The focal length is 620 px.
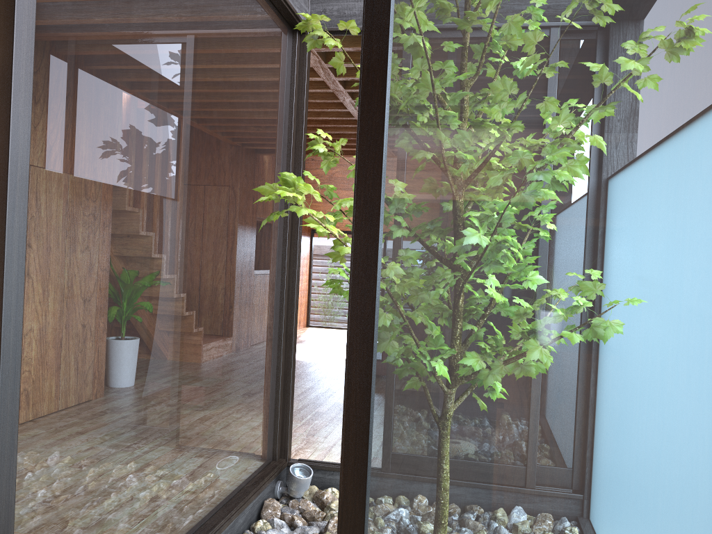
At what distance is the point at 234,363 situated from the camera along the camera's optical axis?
8.74 feet

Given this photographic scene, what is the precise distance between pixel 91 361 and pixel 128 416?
28cm

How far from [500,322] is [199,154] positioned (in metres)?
1.53

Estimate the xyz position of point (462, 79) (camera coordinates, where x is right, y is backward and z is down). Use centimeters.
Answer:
(17, -106, -33)

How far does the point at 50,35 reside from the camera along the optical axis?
1450 millimetres

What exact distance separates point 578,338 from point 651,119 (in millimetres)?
378

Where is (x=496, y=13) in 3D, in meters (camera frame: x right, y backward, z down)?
(0.22, -1.05, -0.44)

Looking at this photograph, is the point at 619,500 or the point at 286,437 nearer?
the point at 619,500

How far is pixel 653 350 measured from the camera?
1008 mm

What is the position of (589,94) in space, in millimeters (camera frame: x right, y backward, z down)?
(371, -1025, -292)

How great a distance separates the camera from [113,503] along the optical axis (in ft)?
5.93

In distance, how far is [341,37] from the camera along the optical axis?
3.51 meters

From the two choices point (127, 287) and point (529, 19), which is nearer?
point (529, 19)

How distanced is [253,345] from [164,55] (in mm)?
1383

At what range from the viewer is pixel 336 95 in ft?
15.3

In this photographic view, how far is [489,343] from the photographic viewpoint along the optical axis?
1.06 m

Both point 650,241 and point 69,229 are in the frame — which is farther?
point 69,229

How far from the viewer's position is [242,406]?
109 inches

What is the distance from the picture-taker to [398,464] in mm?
1087

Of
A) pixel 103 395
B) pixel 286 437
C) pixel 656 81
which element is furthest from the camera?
pixel 286 437

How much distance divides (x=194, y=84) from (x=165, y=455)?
1.29m

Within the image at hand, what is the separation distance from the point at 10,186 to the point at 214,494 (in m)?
1.67

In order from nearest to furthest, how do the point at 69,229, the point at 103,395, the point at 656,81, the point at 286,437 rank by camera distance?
1. the point at 656,81
2. the point at 69,229
3. the point at 103,395
4. the point at 286,437
